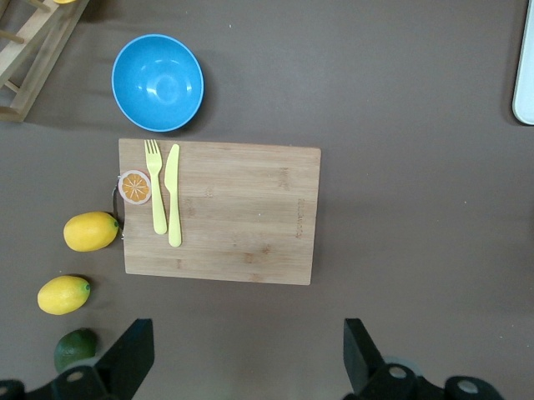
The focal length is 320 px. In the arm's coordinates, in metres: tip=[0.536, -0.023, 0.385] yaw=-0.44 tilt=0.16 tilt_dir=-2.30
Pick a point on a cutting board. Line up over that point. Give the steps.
Cutting board: at (247, 196)
Spot straight below the gripper: (274, 184)
Error right in the picture ≈ -0.045 m
Error up in the picture ≈ -0.019 m
Picture right, in the arm's axes = (cos(yaw), sin(yaw)) = (cos(-0.44), sin(-0.44)) = (0.905, -0.426)
Picture up, in the arm's axes = (-sin(yaw), cos(yaw)) = (0.426, 0.905)
Move = error right × picture right + error up × picture up = -0.045 × (0.905, -0.426) + (-0.019) × (0.426, 0.905) = (-0.049, 0.002) m
Goal = tip + move = (0.536, -0.023) + (-0.049, 0.002) = (0.487, -0.021) m
Distance to move = √((-0.049)² + 0.002²) = 0.049 m
Lined up already (within 0.02 m)? 0.049 ≥ 0.02, so no
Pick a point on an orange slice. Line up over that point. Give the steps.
Orange slice: at (134, 182)
Spot straight below the gripper: (274, 184)
Error right in the picture ≈ -0.233 m
Error up in the picture ≈ 0.007 m
Picture right, in the arm's axes = (cos(yaw), sin(yaw)) = (cos(-0.44), sin(-0.44)) = (0.905, -0.426)
Picture up, in the arm's axes = (-sin(yaw), cos(yaw)) = (0.426, 0.905)
Move = error right × picture right + error up × picture up = -0.233 × (0.905, -0.426) + 0.007 × (0.426, 0.905) = (-0.208, 0.106) m
Goal = tip + move = (0.536, -0.023) + (-0.208, 0.106) = (0.328, 0.083) m
Distance to move = √((-0.208)² + 0.106²) = 0.233 m
Lined up already (within 0.02 m)? 0.233 ≥ 0.02, so no
